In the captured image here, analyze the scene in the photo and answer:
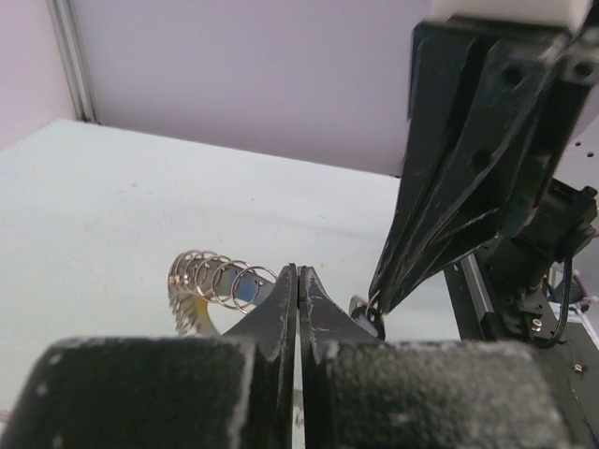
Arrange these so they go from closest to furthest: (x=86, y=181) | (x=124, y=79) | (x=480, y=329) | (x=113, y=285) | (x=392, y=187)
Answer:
(x=113, y=285)
(x=480, y=329)
(x=86, y=181)
(x=392, y=187)
(x=124, y=79)

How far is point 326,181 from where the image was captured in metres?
0.63

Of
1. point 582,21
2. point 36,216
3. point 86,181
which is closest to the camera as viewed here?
point 582,21

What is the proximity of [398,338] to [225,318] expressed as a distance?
0.610 feet

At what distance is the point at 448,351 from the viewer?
34 millimetres

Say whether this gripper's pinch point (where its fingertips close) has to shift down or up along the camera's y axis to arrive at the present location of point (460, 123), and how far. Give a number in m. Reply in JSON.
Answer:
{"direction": "up", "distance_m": 0.062}

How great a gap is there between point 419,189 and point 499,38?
0.211ft

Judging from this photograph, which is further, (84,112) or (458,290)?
(84,112)

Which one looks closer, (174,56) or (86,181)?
(86,181)

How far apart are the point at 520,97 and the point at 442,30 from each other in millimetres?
41

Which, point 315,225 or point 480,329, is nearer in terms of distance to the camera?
point 480,329

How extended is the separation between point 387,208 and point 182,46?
0.46 meters

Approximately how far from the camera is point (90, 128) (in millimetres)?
668

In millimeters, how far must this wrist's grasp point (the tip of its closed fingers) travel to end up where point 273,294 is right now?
42

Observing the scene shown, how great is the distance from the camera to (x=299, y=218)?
53.8cm

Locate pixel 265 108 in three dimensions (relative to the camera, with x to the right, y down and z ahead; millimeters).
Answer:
(-72, -228, 698)

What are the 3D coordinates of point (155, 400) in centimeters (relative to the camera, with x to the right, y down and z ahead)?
(-1.3, 1.5, 3.1)

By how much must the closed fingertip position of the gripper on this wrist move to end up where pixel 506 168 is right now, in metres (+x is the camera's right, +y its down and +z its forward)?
(0.094, -0.044, 0.015)

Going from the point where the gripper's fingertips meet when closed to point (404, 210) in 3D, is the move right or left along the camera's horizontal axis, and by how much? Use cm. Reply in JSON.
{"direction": "right", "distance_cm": 4.9}

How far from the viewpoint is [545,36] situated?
5.20 inches

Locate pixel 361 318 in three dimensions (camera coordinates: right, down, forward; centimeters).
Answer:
(2.9, 4.5, 17.9)

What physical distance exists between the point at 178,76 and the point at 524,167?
665 millimetres

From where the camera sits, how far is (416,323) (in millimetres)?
411

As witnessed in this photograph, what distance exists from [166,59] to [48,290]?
0.47m

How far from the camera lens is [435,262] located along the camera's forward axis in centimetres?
18.7

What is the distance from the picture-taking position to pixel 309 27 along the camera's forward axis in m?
0.61

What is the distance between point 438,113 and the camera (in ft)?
0.51
